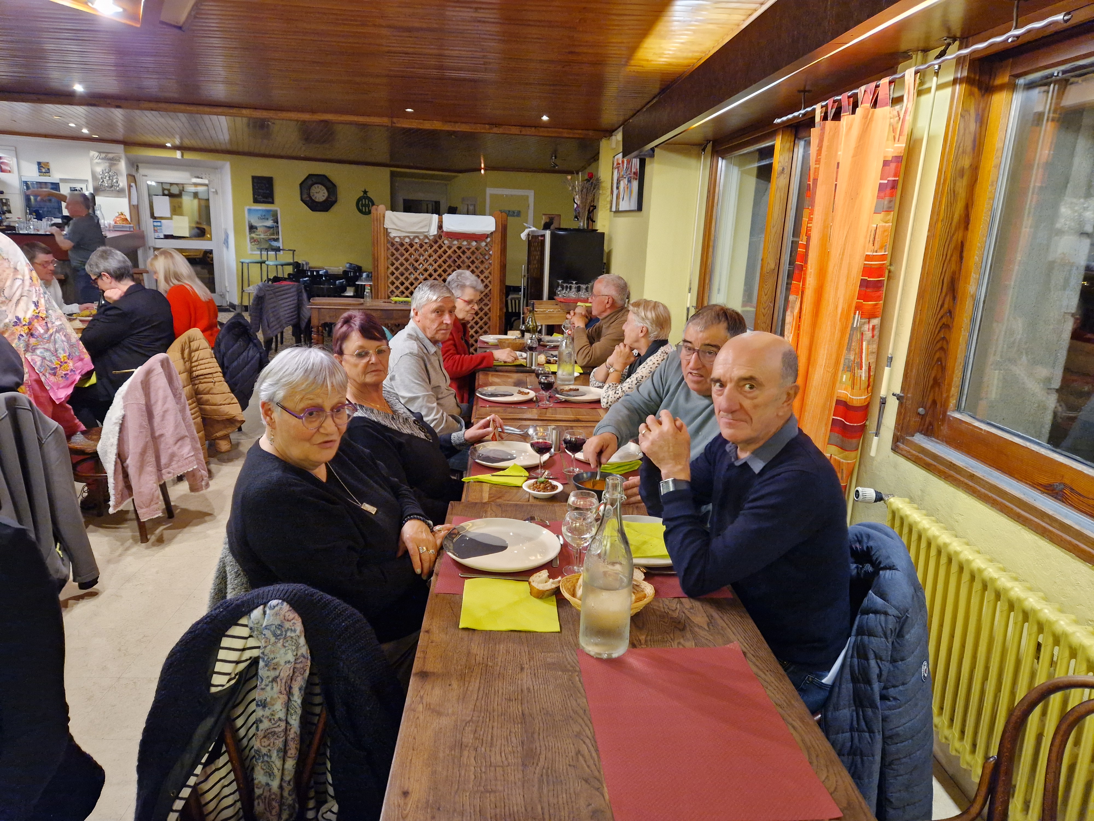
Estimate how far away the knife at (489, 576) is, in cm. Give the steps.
Edges: (458, 575), (529, 578)
True size parallel to the image plane ≈ 15.6 cm
Size in pixels = √((529 − 458)² + (578 − 575)²) = 71 px
Focal length ≈ 680 px
Distance from the camera = focal length × true size ÷ size in pixels = 680 × 15.6 ÷ 71 = 149.4 cm
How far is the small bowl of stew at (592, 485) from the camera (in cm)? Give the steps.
Edges: (571, 479), (606, 479)
True size parallel to the image plane ≈ 9.3 cm
Size in pixels = 606 − 571 = 35 px
Distance from the camera = focal length × true size ÷ size in pixels = 680 × 9.3 ÷ 35 = 180.7 cm
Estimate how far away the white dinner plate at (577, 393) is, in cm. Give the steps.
Edges: (553, 390), (601, 392)
True size parallel to the image plane ≈ 24.3 cm
Size in pixels = √((601 − 553)² + (392 − 390)²) = 48 px
Distance from the camera = focal length × true size ÷ size in pixels = 680 × 24.3 ÷ 48 = 344.2 cm
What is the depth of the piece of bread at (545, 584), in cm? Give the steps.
Edges: (528, 581), (560, 581)
True size parallel to the image plane ≈ 6.8 cm
Size in pixels = 560 − 528 = 32 px
Distance from the camera = focal length × true size ÷ size in pixels = 680 × 6.8 ÷ 32 = 144.5 cm
